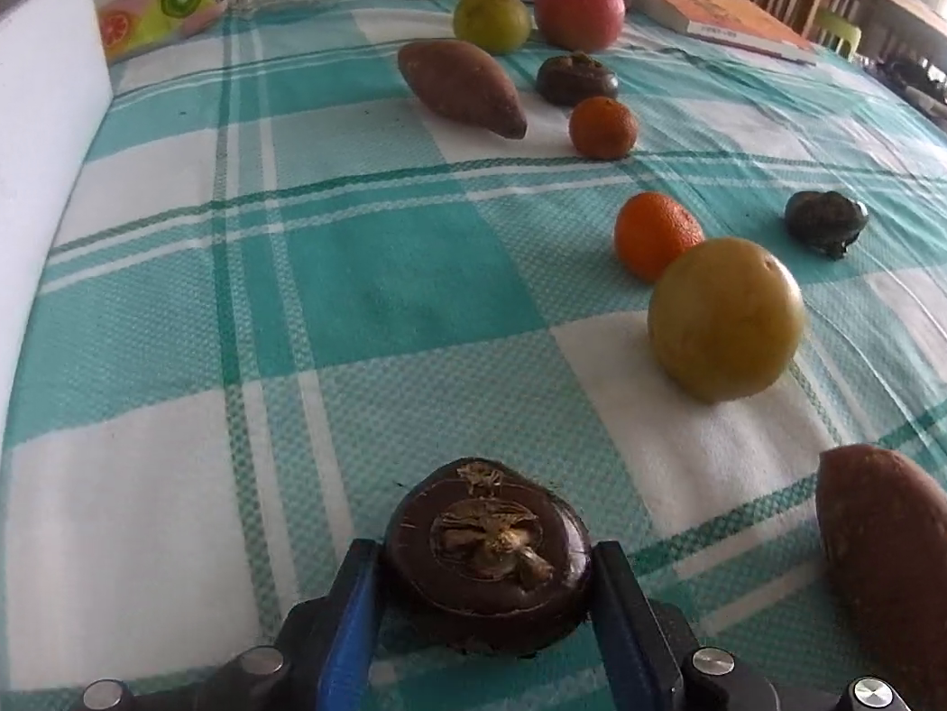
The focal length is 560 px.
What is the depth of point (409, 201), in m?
0.204
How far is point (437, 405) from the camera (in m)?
0.153
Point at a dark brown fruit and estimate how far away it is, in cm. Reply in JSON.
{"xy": [897, 549], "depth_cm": 10.8}
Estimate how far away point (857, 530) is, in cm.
11.7
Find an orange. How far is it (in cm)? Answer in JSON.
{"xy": [657, 227], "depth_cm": 17.6}
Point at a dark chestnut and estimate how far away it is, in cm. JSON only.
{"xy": [487, 557], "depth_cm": 10.4}
